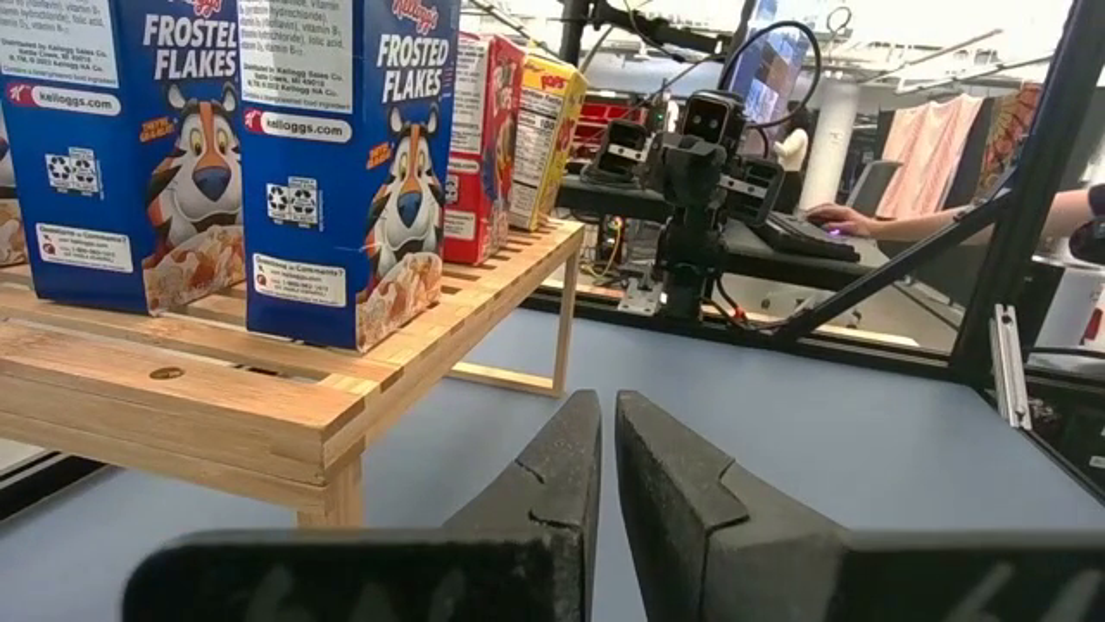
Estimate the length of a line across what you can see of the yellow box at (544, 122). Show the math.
Actual size ≈ 11.8 cm
Endpoints: (518, 227), (559, 63)
Size in the image = √((559 - 518)² + (227 - 63)²) = 169 px
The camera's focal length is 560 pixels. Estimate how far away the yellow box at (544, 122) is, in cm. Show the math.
Depth = focal length · actual size / size in the image = 560 · 11.8 / 169 = 39.1 cm
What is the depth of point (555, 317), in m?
0.76
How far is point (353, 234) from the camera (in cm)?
17.1
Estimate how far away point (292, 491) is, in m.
0.15
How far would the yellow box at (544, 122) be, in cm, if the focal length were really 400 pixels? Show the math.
Depth = focal length · actual size / size in the image = 400 · 11.8 / 169 = 27.9 cm
